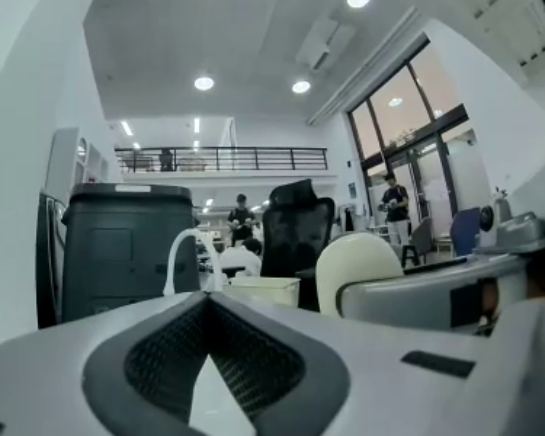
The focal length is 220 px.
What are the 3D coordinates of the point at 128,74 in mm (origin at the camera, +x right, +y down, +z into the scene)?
(-3418, -3602, 3935)

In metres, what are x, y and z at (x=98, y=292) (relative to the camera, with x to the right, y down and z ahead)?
(-0.582, 0.289, 0.597)

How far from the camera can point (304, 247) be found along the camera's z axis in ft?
4.258

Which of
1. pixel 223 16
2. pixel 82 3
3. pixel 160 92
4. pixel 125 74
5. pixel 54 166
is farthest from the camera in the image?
pixel 160 92

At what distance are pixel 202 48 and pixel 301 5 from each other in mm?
2382

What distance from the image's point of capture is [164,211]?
30.27 inches

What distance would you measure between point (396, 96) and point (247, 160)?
4314mm

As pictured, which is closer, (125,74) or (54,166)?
(54,166)

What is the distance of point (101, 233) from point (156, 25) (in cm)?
496.4

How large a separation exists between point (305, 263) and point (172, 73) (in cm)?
555.0

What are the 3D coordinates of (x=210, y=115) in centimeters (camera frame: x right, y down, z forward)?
(-181.2, -316.9, 608.7)

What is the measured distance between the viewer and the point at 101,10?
2.235 meters

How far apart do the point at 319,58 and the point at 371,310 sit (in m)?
5.694

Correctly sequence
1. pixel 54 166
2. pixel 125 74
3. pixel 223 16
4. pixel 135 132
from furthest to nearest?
pixel 135 132 > pixel 125 74 > pixel 223 16 > pixel 54 166

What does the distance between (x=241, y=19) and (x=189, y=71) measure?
6.037ft

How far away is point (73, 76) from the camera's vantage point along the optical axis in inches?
54.39

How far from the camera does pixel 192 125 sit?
19.010 ft

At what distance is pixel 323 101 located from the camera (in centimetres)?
634.6

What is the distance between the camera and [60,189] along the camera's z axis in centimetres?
124.0

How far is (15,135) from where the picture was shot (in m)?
0.239

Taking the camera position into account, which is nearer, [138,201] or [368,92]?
[138,201]

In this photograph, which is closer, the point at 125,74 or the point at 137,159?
the point at 125,74

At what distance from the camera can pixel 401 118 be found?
197.09 inches
